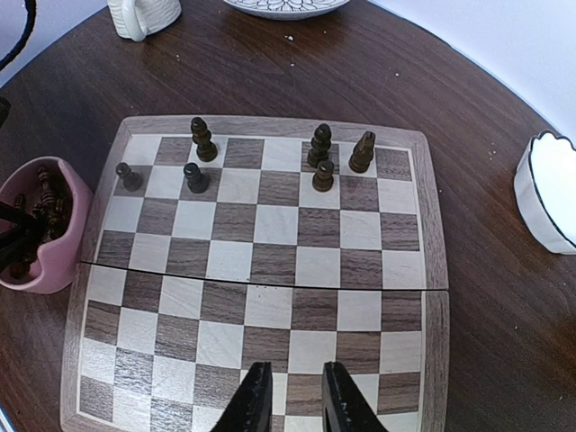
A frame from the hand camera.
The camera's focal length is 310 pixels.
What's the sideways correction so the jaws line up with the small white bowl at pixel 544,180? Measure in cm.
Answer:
Measured sideways from the fingers, the position of the small white bowl at pixel 544,180 is 28 cm to the right.
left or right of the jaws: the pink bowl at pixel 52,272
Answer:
To line up with the pink bowl at pixel 52,272, the gripper must shift left.
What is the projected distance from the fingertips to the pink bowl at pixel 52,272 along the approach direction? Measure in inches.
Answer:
Looking down the gripper's axis, the fingertips are behind the pink bowl at pixel 52,272 by 3 in.
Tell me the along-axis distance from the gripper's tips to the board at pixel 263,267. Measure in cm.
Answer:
To be level with the board at pixel 263,267, the gripper must still advance 11 cm.
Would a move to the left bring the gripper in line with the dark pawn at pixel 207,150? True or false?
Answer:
true
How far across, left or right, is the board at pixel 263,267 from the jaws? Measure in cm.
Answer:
Lining my fingers up with the board at pixel 263,267 takes a sideways move of 2 cm to the left.
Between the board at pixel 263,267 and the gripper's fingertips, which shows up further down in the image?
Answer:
In the image, the gripper's fingertips appear further down.
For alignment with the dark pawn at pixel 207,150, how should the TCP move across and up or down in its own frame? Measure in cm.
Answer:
Aligning the claw with the dark pawn at pixel 207,150 in the end effector's frame takes 7 cm to the left and 4 cm up.
